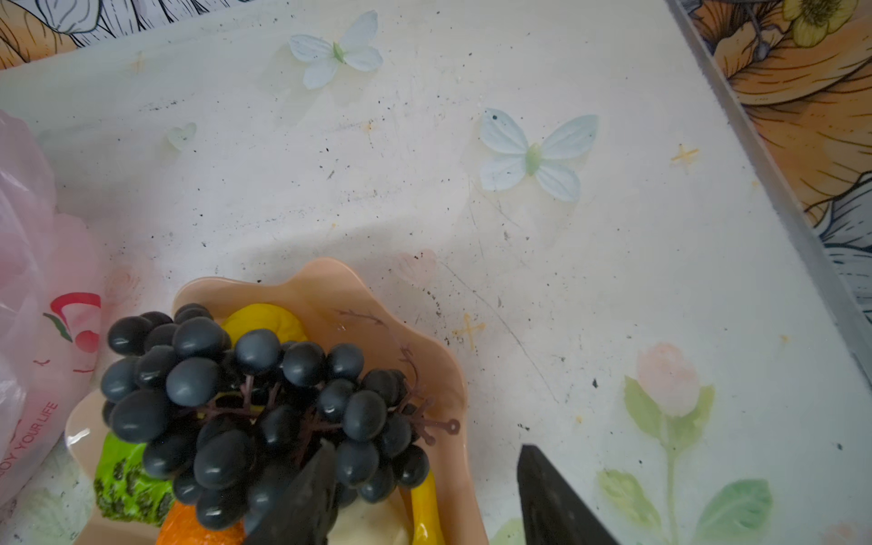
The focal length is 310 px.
Q1. distance left right from fingers to the lemon @ column 255, row 316?
a) left by 4.3 in
b) right by 4.3 in
A1. a) left by 4.3 in

